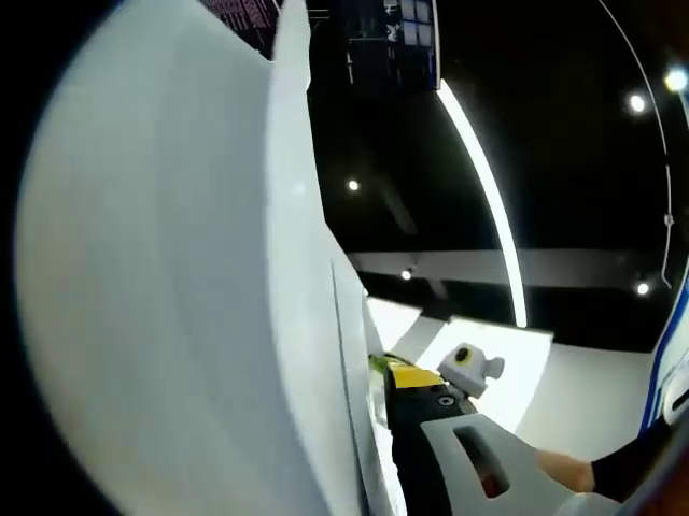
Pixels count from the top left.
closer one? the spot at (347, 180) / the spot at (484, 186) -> spot at (484, 186)
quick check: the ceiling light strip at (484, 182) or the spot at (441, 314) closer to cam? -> ceiling light strip at (484, 182)
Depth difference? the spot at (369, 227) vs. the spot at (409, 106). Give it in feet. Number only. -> 5.7
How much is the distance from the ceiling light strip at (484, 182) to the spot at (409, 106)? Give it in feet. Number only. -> 3.8
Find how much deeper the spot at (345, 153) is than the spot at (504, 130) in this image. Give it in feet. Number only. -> 4.7
